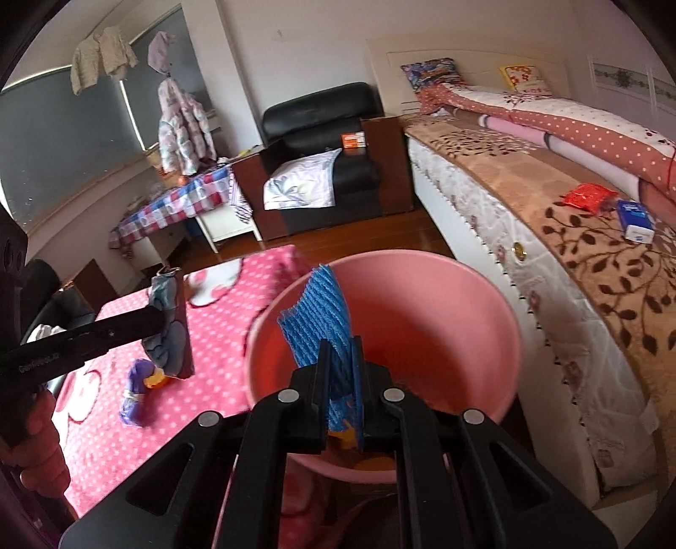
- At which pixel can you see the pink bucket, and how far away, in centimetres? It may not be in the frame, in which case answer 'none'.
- <478, 312>, 21.4 centimeters
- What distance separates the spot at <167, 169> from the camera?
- Roughly 132.3 centimeters
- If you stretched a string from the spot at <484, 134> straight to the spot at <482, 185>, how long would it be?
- Roughly 34.1 centimeters
